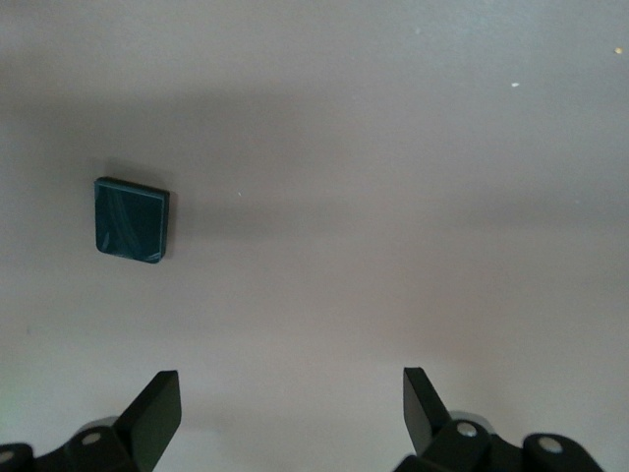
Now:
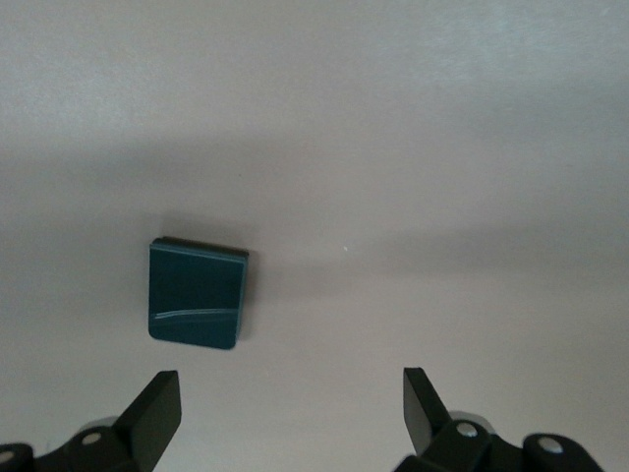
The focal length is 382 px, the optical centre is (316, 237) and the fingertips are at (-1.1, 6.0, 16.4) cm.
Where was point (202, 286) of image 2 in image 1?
[134, 215]
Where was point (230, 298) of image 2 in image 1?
[154, 226]
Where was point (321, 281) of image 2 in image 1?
[224, 218]
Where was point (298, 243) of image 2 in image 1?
[205, 188]
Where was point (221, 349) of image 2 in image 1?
[150, 263]
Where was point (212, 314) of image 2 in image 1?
[143, 237]
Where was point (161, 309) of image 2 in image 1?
[104, 230]
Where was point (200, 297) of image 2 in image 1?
[133, 223]
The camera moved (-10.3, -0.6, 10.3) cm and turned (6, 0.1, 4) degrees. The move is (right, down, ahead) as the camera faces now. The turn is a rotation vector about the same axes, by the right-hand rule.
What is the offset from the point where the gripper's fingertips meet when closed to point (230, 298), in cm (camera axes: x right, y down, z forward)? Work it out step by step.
In image 1: (154, 226)
Lens distortion: small
Corrected for the turn = (154, 226) rotated by (-6, -0.1, -4) degrees = (154, 277)
Disparity in x = 154 - 230 = -76 px
Pixels from centre = 154 - 316 = -162 px
Depth = (focal length × move right - pixels from centre × move ahead) / disparity = (382 × (-10.3) - (-162) × 10.3) / (-76) = (-3934.6 - (-1668.6)) / (-76) = -2266 / (-76) = 29.8 cm
Right of the camera = (x - centre x) × depth / focal length = (230 - 316) × 29.8 / 382 = -6.7 cm
Down from the camera = (y - centre y) × depth / focal length = (298 - 237) × 29.8 / 382 = 4.8 cm
From the fingertips = (right, down, depth) - fingertips = (-6.7, 4.8, 29.8) - (-1.1, 6.0, 16.4) = (-5.6, -1.2, 13.4) cm
Between the fingers? no
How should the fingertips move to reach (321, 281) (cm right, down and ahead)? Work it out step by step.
In image 1: (224, 218)
Lens distortion: small
Corrected for the turn = (224, 218) rotated by (-6, -0.1, -4) degrees = (223, 265)
Disparity in x = 223 - 321 = -98 px
Pixels from centre = 223 - 316 = -93 px
Depth = (focal length × move right - pixels from centre × move ahead) / disparity = (382 × (-10.3) - (-93) × 10.3) / (-98) = (-3934.6 - (-957.9)) / (-98) = -2976.7 / (-98) = 30.4 cm
Right of the camera = (x - centre x) × depth / focal length = (321 - 316) × 30.4 / 382 = 0.4 cm
Down from the camera = (y - centre y) × depth / focal length = (281 - 237) × 30.4 / 382 = 3.5 cm
From the fingertips = (right, down, depth) - fingertips = (0.4, 3.5, 30.4) - (-1.1, 6.0, 16.4) = (1.5, -2.5, 14.0) cm
Between the fingers? no
